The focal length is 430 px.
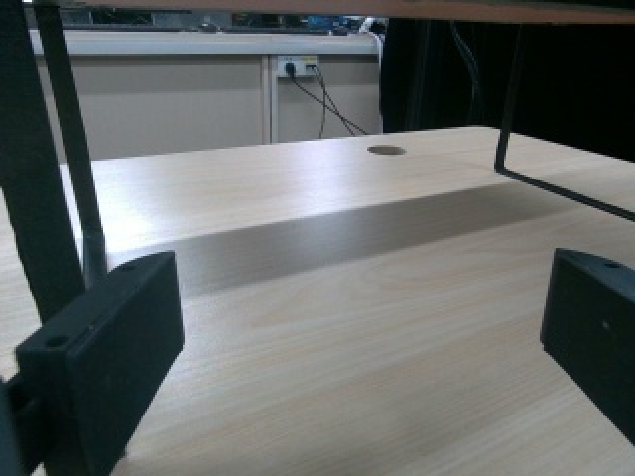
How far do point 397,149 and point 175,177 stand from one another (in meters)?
0.295

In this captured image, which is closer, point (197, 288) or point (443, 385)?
point (443, 385)

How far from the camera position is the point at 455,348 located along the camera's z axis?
0.203 m

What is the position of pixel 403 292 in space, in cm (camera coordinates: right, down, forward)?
(5.0, 3.1, 24.8)

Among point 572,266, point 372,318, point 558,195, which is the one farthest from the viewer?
point 558,195

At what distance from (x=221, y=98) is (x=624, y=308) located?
5.057 feet

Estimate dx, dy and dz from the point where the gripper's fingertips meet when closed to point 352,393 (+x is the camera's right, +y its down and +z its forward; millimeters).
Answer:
(2, 56, 62)

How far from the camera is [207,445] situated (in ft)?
0.498

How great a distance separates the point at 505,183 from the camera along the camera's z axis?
44.9 centimetres

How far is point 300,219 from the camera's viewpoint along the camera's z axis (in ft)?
1.130

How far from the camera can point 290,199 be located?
390 millimetres

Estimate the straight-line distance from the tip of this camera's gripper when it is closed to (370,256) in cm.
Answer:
17.7

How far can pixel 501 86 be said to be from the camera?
125.8cm

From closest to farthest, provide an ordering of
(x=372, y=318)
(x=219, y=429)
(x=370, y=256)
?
1. (x=219, y=429)
2. (x=372, y=318)
3. (x=370, y=256)

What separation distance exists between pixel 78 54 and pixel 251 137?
58.2 cm

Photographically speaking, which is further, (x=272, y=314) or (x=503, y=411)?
(x=272, y=314)

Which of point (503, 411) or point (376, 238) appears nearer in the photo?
point (503, 411)

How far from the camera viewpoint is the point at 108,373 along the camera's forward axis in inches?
2.64

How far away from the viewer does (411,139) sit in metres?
0.647

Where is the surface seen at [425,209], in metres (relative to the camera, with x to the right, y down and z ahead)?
(0.094, -0.025, 0.373)

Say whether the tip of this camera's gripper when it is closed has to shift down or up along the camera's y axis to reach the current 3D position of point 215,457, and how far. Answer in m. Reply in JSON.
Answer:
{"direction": "down", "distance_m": 0.067}

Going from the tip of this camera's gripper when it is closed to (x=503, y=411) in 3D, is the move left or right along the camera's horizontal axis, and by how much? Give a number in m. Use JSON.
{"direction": "right", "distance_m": 0.061}

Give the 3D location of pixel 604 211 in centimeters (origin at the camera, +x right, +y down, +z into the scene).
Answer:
(25.8, -2.4, 38.0)

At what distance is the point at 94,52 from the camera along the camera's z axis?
126.2cm

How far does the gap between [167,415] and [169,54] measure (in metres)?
1.424

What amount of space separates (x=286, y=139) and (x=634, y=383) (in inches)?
64.62
